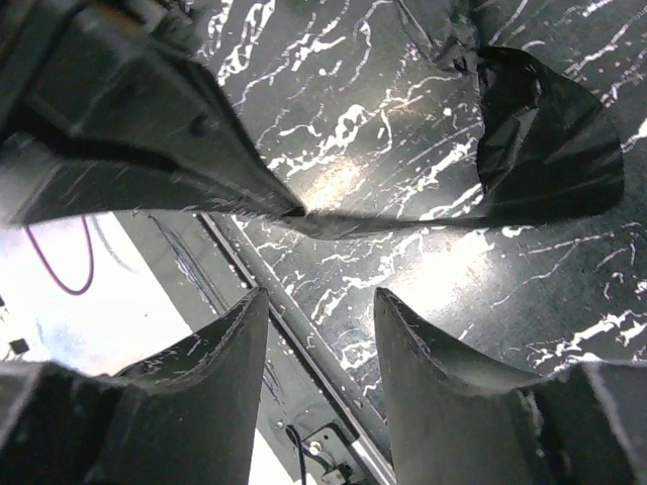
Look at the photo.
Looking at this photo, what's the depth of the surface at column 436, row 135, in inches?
around 14.4 inches
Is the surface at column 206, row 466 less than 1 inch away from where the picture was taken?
no
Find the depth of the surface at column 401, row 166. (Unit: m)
around 0.384 meters
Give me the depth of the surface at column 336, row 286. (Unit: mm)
around 434 millimeters
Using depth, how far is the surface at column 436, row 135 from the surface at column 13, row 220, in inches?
around 13.4 inches
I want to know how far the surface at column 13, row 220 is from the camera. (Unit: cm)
around 8.8 centimeters
